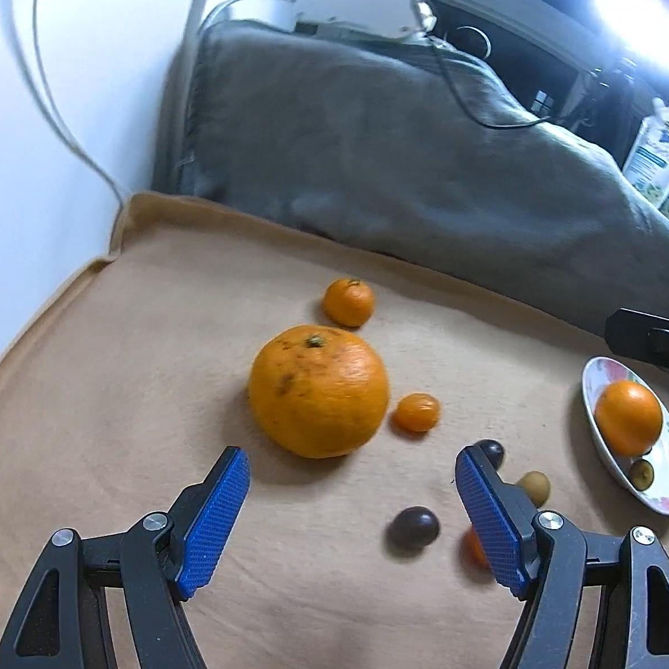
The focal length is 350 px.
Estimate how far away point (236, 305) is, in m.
0.237
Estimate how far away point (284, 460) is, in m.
0.174
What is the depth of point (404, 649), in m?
0.119
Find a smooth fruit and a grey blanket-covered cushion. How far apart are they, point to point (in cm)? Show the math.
Smooth fruit: pixel (317, 390), depth ≈ 15.3 cm
Grey blanket-covered cushion: pixel (352, 143), depth ≈ 24.3 cm
Offset across the image ≈ 18.9 cm
Depth offset = 24.3 − 15.3 = 9.0 cm
Total distance = √(offset across the image² + depth offset²) = √(18.9² + 9.0²) = 20.9 cm
